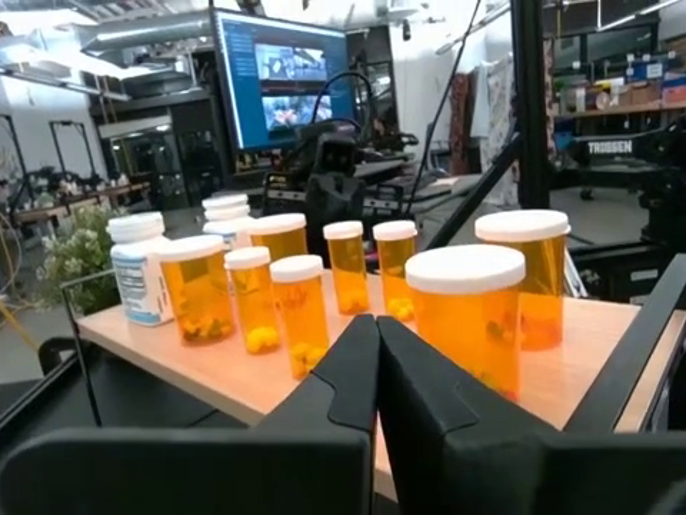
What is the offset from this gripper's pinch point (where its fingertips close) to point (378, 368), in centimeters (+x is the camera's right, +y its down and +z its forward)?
(-0.1, 0.0, -2.5)

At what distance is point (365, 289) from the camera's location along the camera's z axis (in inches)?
12.86

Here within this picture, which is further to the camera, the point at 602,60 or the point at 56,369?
the point at 602,60

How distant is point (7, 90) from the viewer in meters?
4.16

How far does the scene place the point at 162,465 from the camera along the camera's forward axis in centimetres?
3.4

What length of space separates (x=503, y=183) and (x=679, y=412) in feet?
1.98

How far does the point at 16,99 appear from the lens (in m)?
4.20

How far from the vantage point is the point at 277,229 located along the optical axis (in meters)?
0.34

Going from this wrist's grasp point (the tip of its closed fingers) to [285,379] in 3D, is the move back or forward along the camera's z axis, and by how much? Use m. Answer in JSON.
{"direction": "forward", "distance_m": 0.136}

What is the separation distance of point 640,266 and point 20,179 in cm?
449.6

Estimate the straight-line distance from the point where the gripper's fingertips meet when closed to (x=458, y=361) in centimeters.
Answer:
8.0

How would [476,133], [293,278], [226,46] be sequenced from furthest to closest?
1. [476,133]
2. [226,46]
3. [293,278]

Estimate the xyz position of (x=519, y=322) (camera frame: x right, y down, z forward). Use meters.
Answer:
(0.069, 0.025, 0.182)

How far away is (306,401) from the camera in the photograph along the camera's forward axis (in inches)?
2.62

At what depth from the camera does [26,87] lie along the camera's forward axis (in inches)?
167.08

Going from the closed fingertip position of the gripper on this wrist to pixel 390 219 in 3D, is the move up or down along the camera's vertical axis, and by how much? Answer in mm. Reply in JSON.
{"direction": "up", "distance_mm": 71}

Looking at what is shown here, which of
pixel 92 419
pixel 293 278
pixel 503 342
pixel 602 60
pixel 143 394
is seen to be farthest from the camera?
pixel 602 60

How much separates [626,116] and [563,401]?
4731mm

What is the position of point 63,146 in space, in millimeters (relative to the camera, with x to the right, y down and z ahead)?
(-2645, -1048, 4274)

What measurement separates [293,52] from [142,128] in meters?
3.58

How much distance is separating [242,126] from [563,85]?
408.5cm

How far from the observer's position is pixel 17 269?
358.2cm

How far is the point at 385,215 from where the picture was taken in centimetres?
62.3

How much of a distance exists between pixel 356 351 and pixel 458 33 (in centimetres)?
504.1

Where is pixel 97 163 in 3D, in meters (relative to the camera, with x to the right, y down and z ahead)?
(-2.382, -0.909, 4.405)

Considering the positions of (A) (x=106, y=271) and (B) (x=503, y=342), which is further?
(A) (x=106, y=271)

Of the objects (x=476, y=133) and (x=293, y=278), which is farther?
(x=476, y=133)
